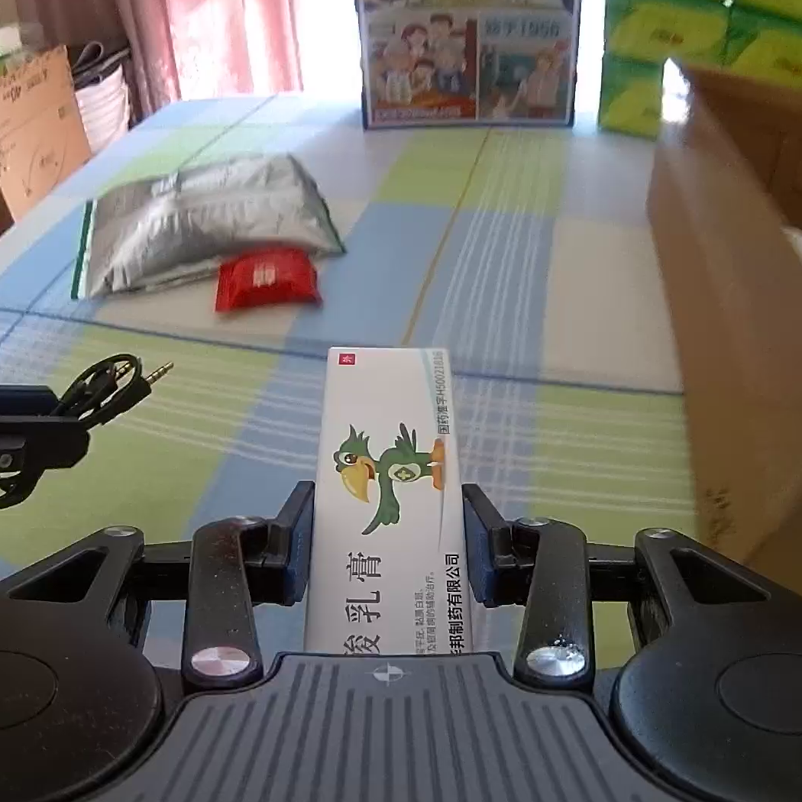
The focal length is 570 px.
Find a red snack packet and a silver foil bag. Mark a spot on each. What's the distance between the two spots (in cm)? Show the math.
Red snack packet: at (263, 277), depth ~ 34.3 cm
Silver foil bag: at (157, 232), depth ~ 36.1 cm
Offset across the image ~ 8.8 cm
Depth offset = 36.1 - 34.3 = 1.8 cm
Total distance = sqrt(offset across the image**2 + depth offset**2) = sqrt(8.8**2 + 1.8**2) = 9.0 cm
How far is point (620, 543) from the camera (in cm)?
22.2
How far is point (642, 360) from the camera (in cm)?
30.1
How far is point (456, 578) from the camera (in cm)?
11.5
